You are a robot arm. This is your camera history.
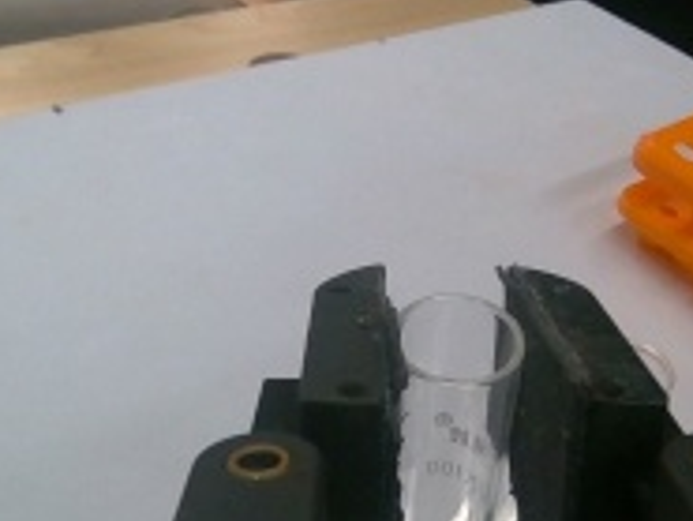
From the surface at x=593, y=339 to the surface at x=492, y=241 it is 27 cm.
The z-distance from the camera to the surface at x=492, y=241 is 35 cm.
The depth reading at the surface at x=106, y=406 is 25 cm.
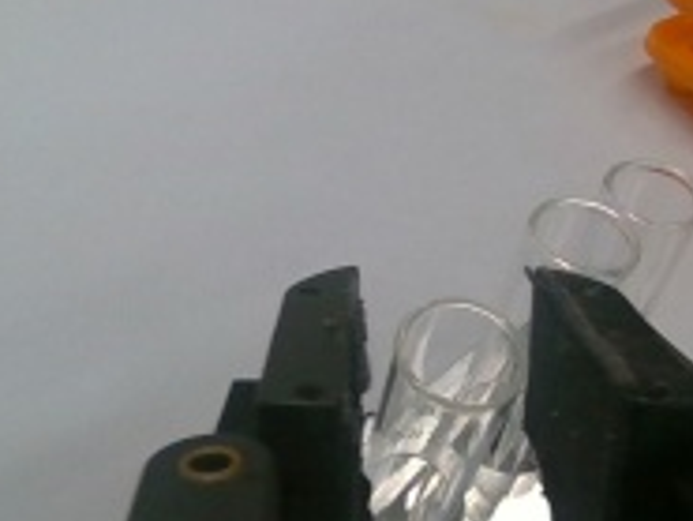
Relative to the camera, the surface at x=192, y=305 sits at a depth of 23 cm.
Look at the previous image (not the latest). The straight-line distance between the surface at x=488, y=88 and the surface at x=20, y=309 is 29 cm.
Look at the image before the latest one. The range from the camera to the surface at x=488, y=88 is 47 cm.
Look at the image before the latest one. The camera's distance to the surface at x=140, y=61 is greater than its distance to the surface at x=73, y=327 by 19 cm.
